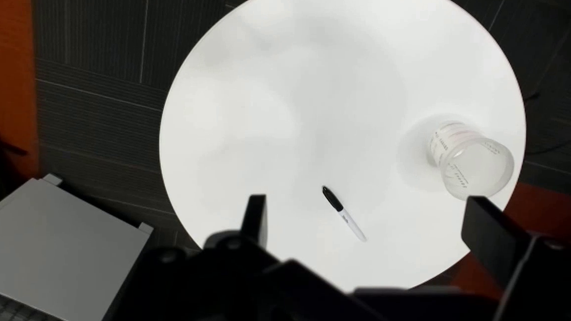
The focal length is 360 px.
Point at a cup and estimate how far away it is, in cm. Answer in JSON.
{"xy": [474, 161], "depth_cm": 51.8}
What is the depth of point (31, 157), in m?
1.383
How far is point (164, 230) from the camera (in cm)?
153.0
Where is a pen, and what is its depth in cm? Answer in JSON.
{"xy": [345, 214], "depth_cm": 65.7}
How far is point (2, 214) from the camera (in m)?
1.167
